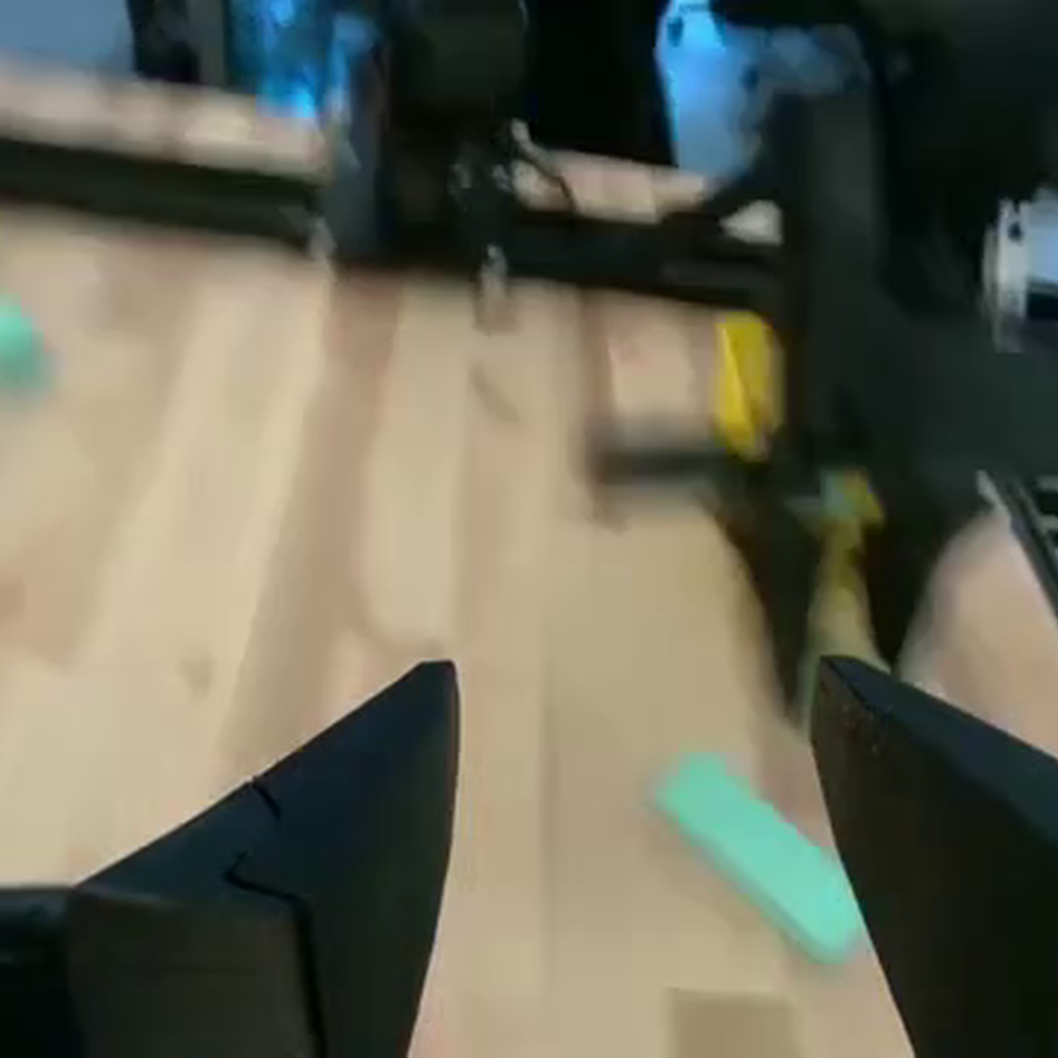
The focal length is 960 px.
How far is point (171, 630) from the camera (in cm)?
40.4
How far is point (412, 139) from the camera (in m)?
0.579
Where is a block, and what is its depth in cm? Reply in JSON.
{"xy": [789, 877], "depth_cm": 36.1}
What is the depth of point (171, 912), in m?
0.044
